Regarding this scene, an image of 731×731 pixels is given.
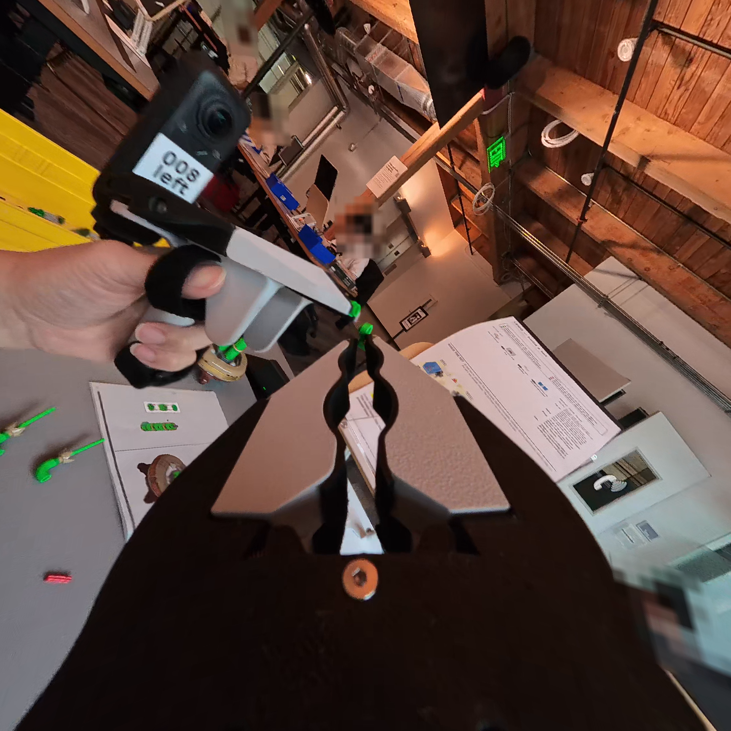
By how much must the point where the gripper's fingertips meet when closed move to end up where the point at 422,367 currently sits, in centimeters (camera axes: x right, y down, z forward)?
(10.4, 1.7, 39.9)

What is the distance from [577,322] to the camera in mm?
4086

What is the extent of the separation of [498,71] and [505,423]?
143.41 inches

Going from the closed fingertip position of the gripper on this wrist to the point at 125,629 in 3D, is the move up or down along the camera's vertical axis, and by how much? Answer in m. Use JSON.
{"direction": "down", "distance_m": 0.054}

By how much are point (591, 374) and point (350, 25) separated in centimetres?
632.5

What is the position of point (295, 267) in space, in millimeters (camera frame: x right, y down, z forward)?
(-34, -47, 148)

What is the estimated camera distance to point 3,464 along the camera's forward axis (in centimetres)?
26.3

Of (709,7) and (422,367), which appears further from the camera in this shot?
(709,7)

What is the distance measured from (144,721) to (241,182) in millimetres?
4958

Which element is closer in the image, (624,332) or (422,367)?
(422,367)

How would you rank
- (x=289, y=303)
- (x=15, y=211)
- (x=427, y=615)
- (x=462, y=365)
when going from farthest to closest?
(x=462, y=365) > (x=15, y=211) > (x=289, y=303) > (x=427, y=615)

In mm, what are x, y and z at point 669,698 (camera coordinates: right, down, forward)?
(41, 45, 42)

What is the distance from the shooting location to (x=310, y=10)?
2.337m

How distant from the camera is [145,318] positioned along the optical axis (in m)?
0.189

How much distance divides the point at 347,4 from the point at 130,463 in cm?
717.9

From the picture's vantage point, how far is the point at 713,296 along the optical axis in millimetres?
3056

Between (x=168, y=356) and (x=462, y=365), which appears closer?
(x=168, y=356)

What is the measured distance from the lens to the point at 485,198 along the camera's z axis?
14.453 ft

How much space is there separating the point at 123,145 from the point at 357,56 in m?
6.208

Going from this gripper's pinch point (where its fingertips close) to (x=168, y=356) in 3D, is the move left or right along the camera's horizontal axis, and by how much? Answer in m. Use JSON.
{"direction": "left", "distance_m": 0.120}

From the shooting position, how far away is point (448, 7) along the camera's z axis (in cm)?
232.8

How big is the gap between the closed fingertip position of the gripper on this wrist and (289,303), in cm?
5.8

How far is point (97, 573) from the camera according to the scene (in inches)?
10.47

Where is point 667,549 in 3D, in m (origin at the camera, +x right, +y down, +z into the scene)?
(3.305, 2.007, 3.351)

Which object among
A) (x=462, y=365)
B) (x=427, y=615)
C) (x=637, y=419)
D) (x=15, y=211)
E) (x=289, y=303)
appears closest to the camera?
(x=427, y=615)

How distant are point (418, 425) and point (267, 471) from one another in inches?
1.61

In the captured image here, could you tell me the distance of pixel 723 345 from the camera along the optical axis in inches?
132.39
